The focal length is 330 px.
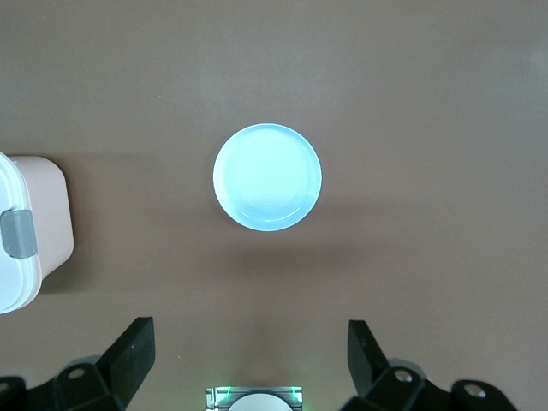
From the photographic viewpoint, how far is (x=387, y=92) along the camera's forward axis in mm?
556

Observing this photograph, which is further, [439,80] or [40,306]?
[40,306]

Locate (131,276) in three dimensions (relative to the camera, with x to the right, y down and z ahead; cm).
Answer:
(-27.2, 13.0, 62.0)

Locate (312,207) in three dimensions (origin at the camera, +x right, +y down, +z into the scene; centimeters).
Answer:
(6.6, 0.1, 59.5)

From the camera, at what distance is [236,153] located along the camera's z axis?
0.568m

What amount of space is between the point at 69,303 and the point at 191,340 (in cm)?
24.3

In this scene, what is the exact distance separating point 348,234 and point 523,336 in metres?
0.423

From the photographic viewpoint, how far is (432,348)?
66.2 centimetres

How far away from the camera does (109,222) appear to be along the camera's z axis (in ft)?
1.959

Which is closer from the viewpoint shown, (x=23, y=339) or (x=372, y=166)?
(x=372, y=166)

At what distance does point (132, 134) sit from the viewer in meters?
0.565

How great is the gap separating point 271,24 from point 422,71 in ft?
0.861

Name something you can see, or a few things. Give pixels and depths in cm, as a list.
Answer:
- blue plate [267,177]: 58.0 cm

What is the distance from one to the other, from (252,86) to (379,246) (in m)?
0.365

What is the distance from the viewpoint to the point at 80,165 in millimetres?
574

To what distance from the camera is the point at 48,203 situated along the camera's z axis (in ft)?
1.650

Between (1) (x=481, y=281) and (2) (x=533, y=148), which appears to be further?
(1) (x=481, y=281)

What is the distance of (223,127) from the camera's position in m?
0.564
